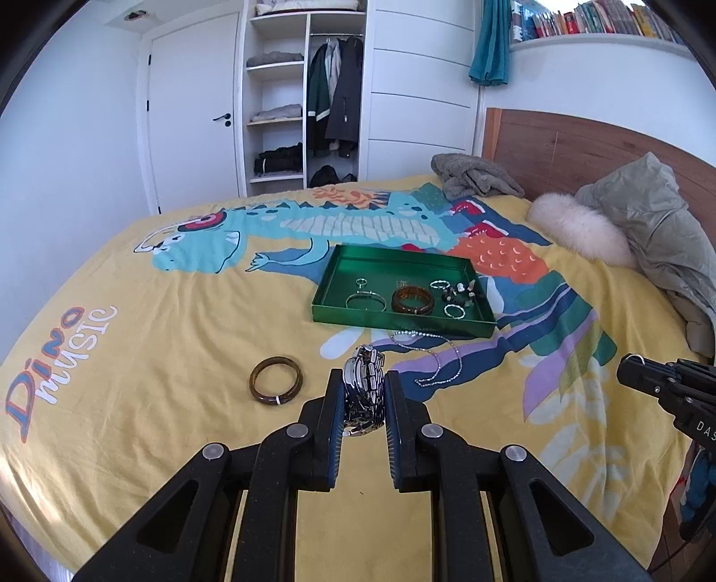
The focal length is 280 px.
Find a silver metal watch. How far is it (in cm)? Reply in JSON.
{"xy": [365, 386], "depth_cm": 11.2}
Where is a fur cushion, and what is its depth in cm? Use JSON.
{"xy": [577, 228], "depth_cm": 48.5}
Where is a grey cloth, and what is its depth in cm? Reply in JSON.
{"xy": [475, 177], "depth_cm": 84.6}
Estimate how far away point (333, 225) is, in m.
0.767
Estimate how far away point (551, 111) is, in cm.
78.5
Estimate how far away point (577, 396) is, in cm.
30.7
